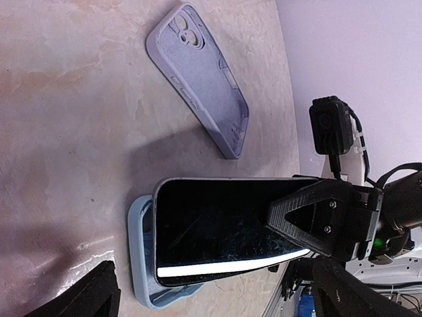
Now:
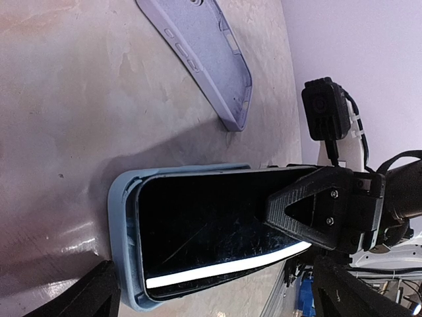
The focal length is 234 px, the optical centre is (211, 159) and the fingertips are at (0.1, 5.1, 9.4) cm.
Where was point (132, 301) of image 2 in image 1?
[147, 299]
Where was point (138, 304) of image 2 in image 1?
[152, 302]
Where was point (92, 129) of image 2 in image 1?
[115, 164]
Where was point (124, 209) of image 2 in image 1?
[141, 225]
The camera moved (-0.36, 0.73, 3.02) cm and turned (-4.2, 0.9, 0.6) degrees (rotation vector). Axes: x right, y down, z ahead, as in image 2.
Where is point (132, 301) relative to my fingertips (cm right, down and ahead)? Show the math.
Same point in image 1: (147, 299)
Lens distortion: too large to triangulate
Estimated depth ≈ 9.4 cm
Right of the camera ≈ -3.8 cm
Down from the camera ≈ 6.9 cm
From the fingertips = (right, down, depth) - fingertips = (-3.8, 6.9, 9.4) - (0.1, 5.1, 9.4) = (-3.9, 1.8, 0.0) cm
Between the fingers? maybe
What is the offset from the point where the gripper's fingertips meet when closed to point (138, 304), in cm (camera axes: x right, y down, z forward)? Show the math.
Same point in image 1: (152, 302)
Lens distortion: too large to triangulate
Estimated depth ≈ 9.6 cm
Right of the camera ≈ -3.6 cm
Down from the camera ≈ 7.2 cm
From the fingertips = (right, down, depth) - fingertips = (-3.6, 7.2, 9.6) - (0.1, 5.1, 9.4) = (-3.7, 2.1, 0.2) cm
Between the fingers? no
